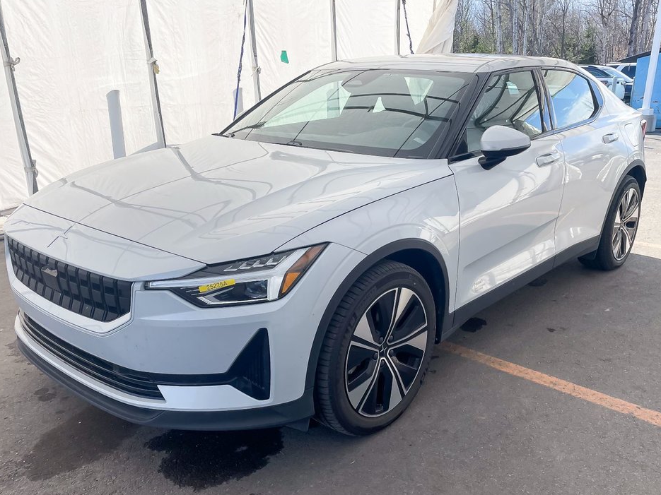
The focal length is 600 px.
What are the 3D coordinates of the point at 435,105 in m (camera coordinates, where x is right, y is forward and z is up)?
(0.56, 3.21, 0.76)

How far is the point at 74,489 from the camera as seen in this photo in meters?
2.39

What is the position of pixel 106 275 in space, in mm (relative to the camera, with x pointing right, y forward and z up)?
(-807, 2164, -102)

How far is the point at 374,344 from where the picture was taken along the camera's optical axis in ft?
8.36

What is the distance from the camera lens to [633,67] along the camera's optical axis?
2167 cm

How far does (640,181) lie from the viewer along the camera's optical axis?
188 inches

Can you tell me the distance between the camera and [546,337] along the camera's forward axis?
3.68m

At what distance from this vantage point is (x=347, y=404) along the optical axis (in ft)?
8.13

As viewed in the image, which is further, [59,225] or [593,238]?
[593,238]

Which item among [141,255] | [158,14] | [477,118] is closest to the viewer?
[141,255]

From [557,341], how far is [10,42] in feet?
20.1

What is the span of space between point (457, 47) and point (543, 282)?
3515 cm

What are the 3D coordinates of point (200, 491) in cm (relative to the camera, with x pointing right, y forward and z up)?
(-51, 236, -96)

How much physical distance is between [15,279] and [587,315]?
340 centimetres

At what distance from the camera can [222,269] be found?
2.13 meters

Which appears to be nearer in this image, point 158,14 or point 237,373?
point 237,373

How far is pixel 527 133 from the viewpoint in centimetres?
352

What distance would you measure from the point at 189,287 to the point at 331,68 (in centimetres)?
243

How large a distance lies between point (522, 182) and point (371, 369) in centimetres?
144

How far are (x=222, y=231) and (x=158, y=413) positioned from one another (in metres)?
0.70

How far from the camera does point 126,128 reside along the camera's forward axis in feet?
24.6

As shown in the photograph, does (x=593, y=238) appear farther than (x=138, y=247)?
Yes

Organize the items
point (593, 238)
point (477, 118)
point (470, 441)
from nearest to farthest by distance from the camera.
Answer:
point (470, 441) < point (477, 118) < point (593, 238)
